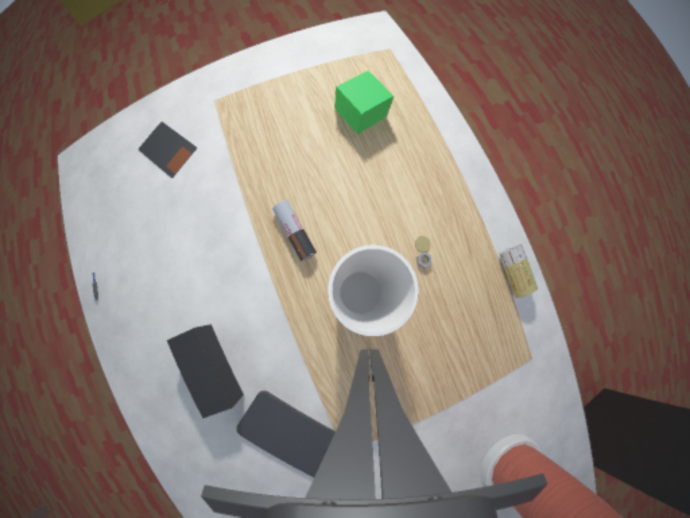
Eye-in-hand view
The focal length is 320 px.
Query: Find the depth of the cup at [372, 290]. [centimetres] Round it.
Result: 36 centimetres
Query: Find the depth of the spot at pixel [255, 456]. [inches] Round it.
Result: 13 inches
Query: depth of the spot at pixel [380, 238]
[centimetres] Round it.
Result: 38 centimetres
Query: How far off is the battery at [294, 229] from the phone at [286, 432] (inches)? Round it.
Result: 9 inches
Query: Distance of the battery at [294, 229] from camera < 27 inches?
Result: yes
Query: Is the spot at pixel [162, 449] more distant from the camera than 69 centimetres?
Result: no
